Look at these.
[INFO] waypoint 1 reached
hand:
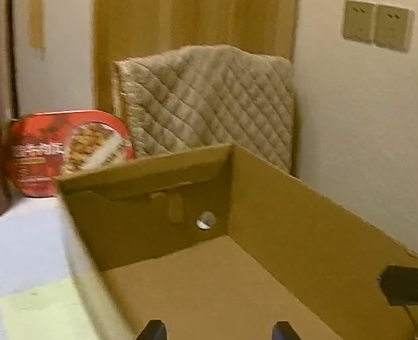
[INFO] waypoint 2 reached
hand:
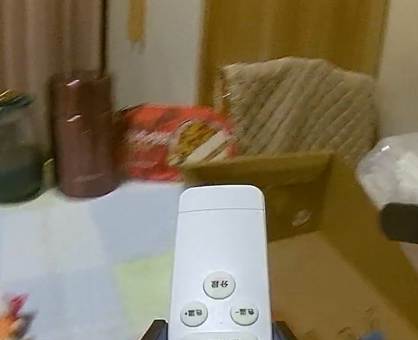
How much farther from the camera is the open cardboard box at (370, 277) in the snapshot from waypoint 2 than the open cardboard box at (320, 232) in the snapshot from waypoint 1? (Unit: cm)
10.4 centimetres
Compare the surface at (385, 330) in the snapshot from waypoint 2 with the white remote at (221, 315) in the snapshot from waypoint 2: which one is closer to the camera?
the white remote at (221, 315) in the snapshot from waypoint 2
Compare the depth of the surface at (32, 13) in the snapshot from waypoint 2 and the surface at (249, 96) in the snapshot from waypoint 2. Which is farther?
the surface at (32, 13) in the snapshot from waypoint 2
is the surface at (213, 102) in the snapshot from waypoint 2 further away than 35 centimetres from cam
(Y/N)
Y
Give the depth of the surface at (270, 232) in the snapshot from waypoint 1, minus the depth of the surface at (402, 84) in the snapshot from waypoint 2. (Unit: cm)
-48.9 centimetres
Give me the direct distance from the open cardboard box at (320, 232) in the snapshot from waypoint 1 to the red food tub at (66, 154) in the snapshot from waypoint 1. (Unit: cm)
40.5 centimetres
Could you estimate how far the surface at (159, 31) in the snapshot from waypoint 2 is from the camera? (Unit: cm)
95.6 centimetres
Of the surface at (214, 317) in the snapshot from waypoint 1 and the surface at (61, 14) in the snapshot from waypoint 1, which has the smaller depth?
the surface at (214, 317) in the snapshot from waypoint 1
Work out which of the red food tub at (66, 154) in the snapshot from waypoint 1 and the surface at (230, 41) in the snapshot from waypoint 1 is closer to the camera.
the red food tub at (66, 154) in the snapshot from waypoint 1
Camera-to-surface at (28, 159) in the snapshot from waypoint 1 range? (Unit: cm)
59.7 centimetres
